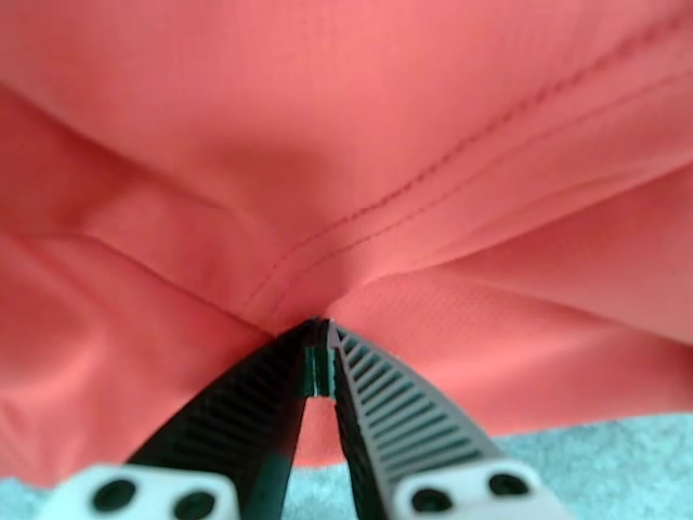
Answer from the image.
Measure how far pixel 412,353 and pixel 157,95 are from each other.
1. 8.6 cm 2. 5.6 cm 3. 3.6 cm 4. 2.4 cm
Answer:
1
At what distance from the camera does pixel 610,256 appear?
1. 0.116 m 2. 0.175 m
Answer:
1
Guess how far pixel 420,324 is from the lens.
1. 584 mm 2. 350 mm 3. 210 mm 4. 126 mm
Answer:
4
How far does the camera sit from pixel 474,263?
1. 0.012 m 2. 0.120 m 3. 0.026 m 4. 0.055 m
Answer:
2
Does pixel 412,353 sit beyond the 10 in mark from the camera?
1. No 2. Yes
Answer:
1
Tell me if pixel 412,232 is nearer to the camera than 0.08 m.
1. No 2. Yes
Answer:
1
